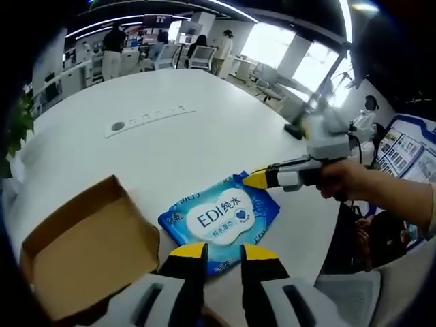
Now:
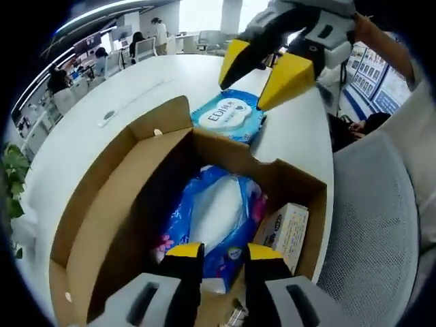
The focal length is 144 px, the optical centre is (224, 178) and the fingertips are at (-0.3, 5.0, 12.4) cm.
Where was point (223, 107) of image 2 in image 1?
[223, 205]
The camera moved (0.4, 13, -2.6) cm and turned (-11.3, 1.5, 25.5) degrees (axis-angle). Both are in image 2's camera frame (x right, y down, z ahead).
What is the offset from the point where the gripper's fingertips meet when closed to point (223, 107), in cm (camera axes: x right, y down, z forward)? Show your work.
In image 1: (223, 205)
Lens distortion: too large to triangulate
Depth by eye ≈ 24.5 cm
Right of the camera ≈ -0.2 cm
Down from the camera ≈ -13.2 cm
Offset = (right, down, depth) - fingertips = (-0.2, -13.2, 24.5) - (-0.3, 5.0, 12.4) = (0.1, -18.2, 12.1) cm
Is that point where the fingertips would close? no
